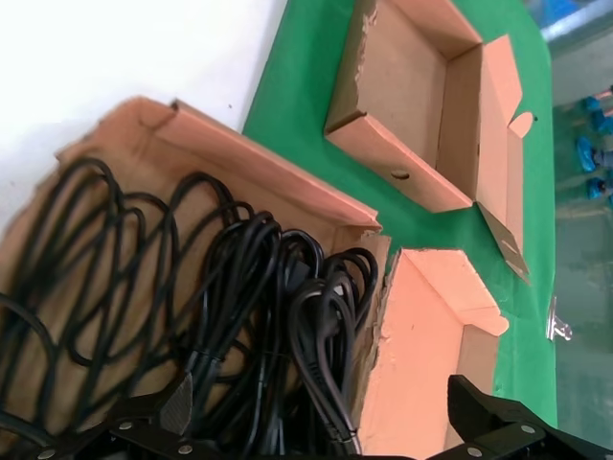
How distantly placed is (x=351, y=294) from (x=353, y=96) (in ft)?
0.569

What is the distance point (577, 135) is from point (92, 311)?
384.9cm

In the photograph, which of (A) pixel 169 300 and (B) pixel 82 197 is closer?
(B) pixel 82 197

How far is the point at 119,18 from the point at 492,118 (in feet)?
1.595

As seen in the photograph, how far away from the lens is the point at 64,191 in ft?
0.669

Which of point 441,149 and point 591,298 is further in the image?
point 591,298

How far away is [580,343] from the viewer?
231.0 cm

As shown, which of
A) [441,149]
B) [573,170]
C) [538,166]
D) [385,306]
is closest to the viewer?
[385,306]

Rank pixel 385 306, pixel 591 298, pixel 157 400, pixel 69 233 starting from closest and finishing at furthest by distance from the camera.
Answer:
pixel 157 400, pixel 69 233, pixel 385 306, pixel 591 298

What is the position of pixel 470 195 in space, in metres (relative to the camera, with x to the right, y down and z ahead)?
(0.176, -0.040, 0.405)

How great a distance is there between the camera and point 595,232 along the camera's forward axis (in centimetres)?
287.9

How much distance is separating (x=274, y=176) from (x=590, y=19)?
5407 mm

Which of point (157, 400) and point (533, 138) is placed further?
point (533, 138)

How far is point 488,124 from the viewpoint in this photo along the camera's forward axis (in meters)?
0.522

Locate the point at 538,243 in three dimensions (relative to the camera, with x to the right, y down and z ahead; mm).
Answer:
(372, 20, 600)

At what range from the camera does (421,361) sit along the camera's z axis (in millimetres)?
363

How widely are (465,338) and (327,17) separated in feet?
1.261

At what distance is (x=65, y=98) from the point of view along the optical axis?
235mm

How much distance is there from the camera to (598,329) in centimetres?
252.9

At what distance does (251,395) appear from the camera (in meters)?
0.244

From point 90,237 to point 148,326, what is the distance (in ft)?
0.205

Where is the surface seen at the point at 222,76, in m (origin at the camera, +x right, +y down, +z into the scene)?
(-0.071, -0.129, 0.310)

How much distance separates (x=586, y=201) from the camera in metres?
2.913
